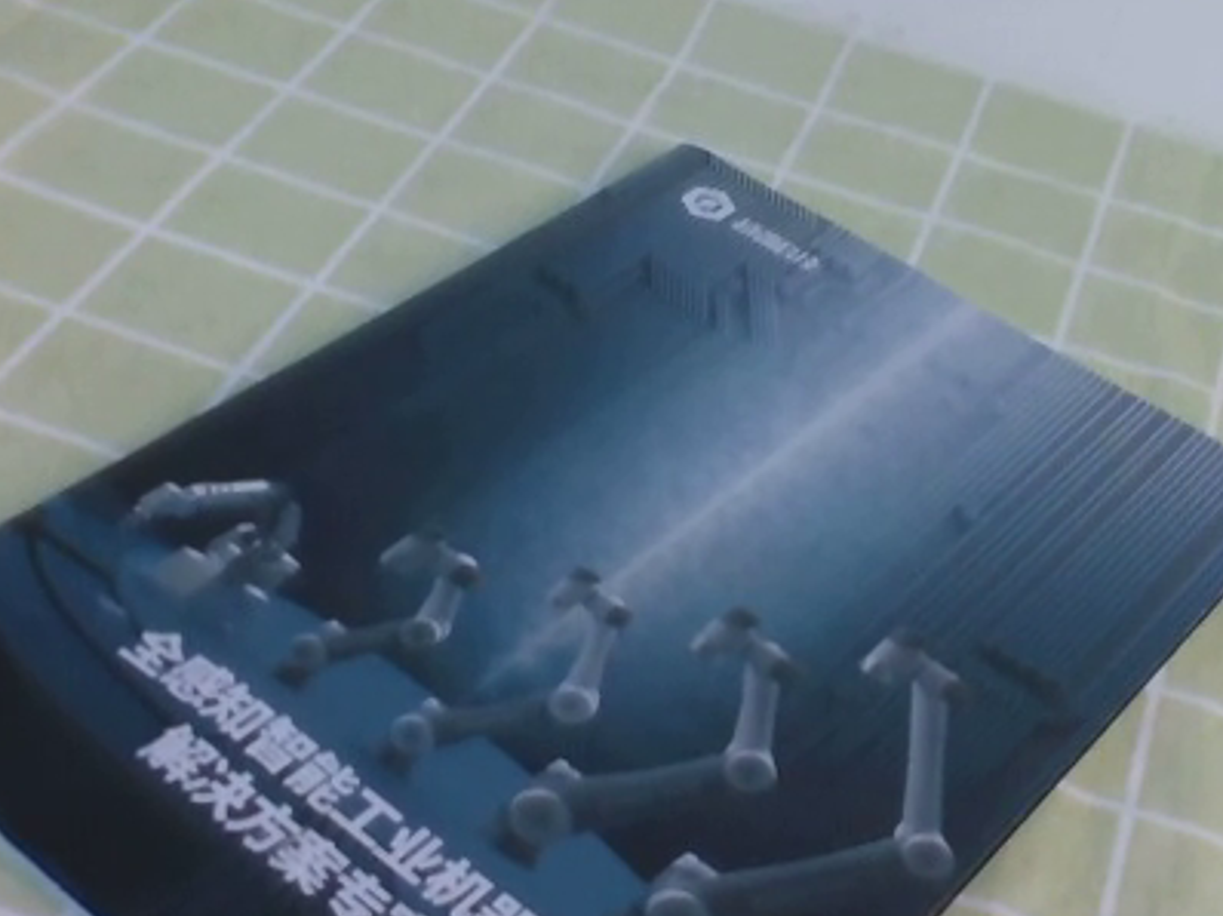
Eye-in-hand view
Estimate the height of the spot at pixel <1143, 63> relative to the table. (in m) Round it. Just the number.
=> 0.02
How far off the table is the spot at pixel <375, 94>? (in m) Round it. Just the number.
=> 0.00
